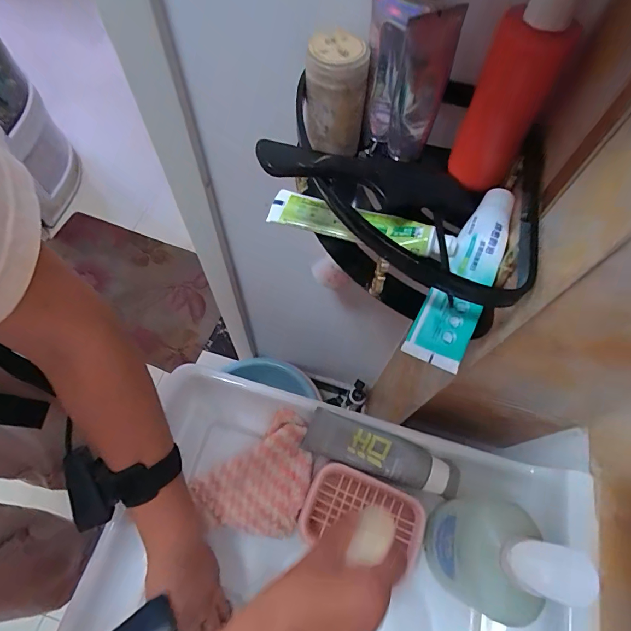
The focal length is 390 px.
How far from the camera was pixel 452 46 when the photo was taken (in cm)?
30.4

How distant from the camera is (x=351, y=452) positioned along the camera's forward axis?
43.4cm

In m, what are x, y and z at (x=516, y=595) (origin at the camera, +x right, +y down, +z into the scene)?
(0.148, 0.206, 0.288)

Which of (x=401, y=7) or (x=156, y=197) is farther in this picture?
(x=156, y=197)

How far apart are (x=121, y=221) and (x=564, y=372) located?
1745mm

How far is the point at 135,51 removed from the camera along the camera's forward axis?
40.8 cm

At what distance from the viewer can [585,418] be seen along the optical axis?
402 mm

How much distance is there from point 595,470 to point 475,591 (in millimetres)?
184

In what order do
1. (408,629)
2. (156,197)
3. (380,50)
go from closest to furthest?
(380,50) → (408,629) → (156,197)

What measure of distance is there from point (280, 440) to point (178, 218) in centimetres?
141.2

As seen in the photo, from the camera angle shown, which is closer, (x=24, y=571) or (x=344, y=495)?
(x=344, y=495)

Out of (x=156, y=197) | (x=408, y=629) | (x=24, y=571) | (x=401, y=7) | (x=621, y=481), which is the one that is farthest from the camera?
(x=156, y=197)

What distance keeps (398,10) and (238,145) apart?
1.300ft

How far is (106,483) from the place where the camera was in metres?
0.36

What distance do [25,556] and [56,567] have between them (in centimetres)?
7.1

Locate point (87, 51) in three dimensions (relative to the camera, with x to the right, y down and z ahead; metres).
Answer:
(-0.908, -1.054, 1.565)

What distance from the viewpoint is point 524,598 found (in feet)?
0.93

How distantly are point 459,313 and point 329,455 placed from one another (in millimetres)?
221

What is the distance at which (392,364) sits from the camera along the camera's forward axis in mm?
991

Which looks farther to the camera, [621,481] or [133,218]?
[133,218]

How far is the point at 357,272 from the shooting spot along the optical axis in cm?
34.7

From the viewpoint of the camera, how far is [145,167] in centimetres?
163.7

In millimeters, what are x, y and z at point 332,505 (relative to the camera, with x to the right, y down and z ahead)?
(19, 205, 425)
